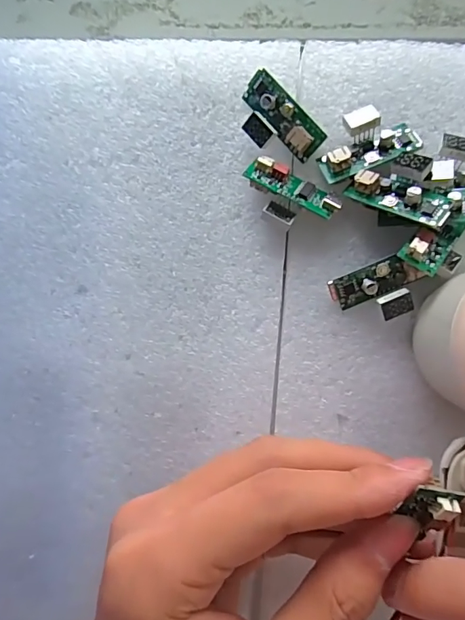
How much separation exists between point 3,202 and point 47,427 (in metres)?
0.100

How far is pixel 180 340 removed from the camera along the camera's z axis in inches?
7.26

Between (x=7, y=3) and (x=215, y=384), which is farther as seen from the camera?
(x=7, y=3)

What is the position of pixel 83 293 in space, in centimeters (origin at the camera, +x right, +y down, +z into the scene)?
(-6.4, -0.7, 19.1)

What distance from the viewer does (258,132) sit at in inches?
6.89

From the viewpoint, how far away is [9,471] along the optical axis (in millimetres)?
192

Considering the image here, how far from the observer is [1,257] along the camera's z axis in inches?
7.67

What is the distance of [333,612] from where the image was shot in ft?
0.403

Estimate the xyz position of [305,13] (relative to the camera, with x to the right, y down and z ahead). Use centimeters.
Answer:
(3.6, -14.5, 21.8)

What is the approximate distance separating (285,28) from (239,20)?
23mm

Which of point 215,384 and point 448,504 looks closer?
point 448,504

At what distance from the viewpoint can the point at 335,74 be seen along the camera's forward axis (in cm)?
18.0

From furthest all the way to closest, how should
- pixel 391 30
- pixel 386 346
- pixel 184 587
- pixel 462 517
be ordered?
pixel 391 30
pixel 386 346
pixel 462 517
pixel 184 587

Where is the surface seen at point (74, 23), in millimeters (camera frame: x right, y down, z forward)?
(-83, -149, 231)

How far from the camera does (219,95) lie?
186 mm

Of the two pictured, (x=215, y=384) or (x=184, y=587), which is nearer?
(x=184, y=587)

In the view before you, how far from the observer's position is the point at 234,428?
181 mm

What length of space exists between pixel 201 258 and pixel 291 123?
0.065 meters

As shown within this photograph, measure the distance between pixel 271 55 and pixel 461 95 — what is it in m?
0.078

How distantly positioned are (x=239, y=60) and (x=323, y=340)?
0.121 metres

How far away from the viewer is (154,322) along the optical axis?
0.186 m

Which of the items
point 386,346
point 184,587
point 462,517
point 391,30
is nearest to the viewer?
point 184,587

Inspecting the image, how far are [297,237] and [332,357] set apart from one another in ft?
0.163
